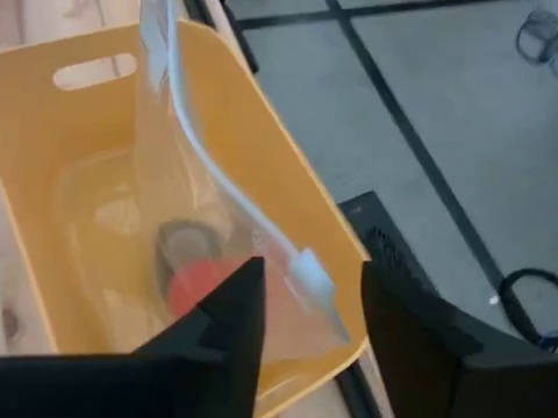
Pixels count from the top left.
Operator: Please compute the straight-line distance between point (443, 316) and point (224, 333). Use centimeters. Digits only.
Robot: 4.1
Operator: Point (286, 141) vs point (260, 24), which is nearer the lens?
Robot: point (286, 141)
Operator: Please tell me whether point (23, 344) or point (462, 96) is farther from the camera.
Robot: point (462, 96)
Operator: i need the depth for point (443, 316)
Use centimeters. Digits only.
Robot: 7.1
